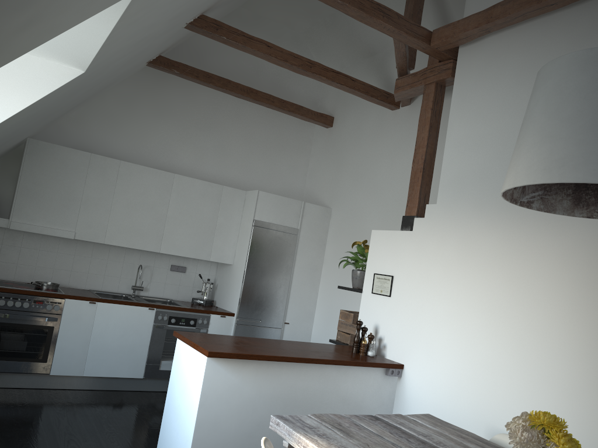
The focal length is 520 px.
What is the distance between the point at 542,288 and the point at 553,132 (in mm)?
1719

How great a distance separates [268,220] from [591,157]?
181 inches

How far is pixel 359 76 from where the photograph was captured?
6632 mm

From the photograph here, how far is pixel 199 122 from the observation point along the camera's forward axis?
6455 millimetres

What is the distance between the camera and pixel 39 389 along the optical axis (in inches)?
193

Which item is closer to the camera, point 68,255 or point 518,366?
point 518,366

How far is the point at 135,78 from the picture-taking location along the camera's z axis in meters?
6.05

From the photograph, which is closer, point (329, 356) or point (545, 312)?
point (545, 312)

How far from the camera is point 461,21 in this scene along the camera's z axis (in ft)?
13.0

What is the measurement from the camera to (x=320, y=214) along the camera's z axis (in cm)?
650

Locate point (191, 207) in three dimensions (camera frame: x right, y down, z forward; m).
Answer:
(-1.23, -0.19, 5.93)

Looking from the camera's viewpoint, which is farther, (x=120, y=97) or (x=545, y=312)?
(x=120, y=97)

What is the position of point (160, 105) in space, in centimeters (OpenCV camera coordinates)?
(-166, -142, 620)

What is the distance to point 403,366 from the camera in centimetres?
413

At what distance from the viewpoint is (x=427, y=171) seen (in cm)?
446

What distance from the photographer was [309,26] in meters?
6.95

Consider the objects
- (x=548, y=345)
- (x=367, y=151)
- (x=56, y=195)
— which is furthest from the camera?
(x=367, y=151)

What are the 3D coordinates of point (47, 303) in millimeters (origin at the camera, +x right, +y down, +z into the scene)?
(-2393, 751, 4917)

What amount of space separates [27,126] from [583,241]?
4190 millimetres

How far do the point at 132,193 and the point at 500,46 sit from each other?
3.86 meters

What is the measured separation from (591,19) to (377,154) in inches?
114

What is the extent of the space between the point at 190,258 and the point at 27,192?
201 cm

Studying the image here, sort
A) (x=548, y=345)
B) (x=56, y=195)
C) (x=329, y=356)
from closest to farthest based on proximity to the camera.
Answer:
(x=548, y=345)
(x=329, y=356)
(x=56, y=195)
